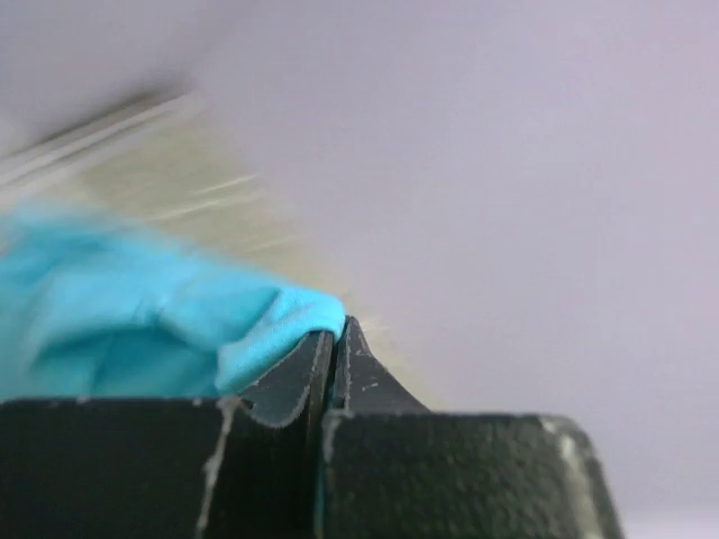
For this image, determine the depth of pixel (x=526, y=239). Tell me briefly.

Roughly 24.5 in.

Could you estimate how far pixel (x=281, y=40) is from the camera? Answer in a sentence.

The depth is 21.9 in.

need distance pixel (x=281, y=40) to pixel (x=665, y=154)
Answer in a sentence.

I'd say 19.2 in.

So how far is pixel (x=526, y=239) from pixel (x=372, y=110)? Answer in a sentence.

It comes to 11.0 in.

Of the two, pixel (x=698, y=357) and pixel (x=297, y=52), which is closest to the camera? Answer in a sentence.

It looks like pixel (x=297, y=52) is nearer.

